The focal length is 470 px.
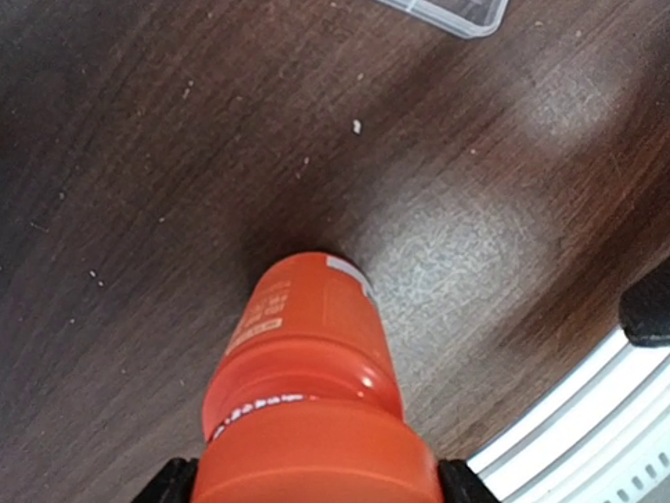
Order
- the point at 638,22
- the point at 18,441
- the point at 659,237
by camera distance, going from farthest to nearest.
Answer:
1. the point at 18,441
2. the point at 659,237
3. the point at 638,22

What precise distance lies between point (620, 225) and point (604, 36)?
8.5cm

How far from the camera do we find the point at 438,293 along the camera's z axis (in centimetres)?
19.5

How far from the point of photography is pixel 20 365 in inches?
8.04

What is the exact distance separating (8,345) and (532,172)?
0.268 metres

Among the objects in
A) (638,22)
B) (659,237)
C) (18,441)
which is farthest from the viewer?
(18,441)

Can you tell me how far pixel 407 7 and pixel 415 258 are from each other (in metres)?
0.100

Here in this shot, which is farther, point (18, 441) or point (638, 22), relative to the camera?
point (18, 441)

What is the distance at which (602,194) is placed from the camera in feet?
0.607

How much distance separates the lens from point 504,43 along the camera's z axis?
16.9 centimetres

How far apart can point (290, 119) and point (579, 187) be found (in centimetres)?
12.7

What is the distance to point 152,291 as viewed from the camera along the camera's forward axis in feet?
0.636

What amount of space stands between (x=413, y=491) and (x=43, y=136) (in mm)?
200

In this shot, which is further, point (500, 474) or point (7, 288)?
point (500, 474)

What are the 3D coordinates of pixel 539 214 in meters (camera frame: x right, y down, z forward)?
(0.088, -0.016, 0.187)

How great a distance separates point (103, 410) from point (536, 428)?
22.2 cm

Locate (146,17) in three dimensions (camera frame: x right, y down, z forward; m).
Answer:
(-0.077, -0.097, 0.165)

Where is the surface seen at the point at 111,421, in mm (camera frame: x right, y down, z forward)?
(-115, 89, 211)

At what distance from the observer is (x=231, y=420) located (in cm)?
8.8

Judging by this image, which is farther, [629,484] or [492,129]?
[629,484]

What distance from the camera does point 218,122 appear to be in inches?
6.96

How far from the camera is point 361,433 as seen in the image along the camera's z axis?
0.254 feet

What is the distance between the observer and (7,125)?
17.4 centimetres
